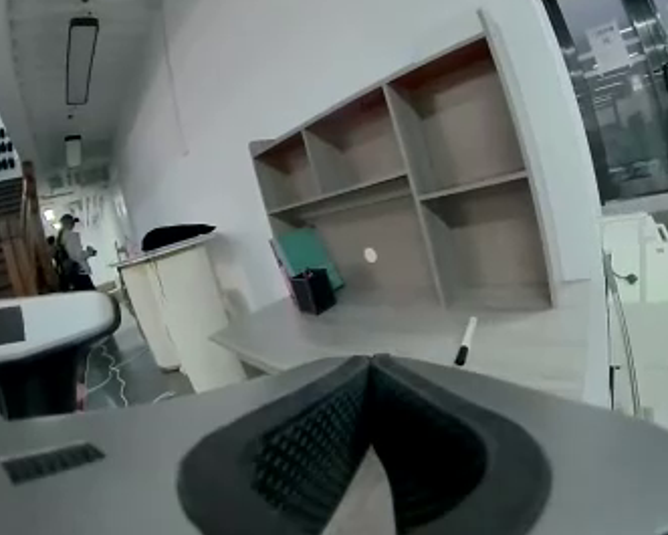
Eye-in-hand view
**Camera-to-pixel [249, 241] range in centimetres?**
151.3 cm

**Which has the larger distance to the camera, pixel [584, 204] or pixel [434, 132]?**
pixel [434, 132]

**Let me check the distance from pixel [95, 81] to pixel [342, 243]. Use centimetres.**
326.2 cm

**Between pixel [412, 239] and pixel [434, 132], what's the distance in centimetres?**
30.5 cm

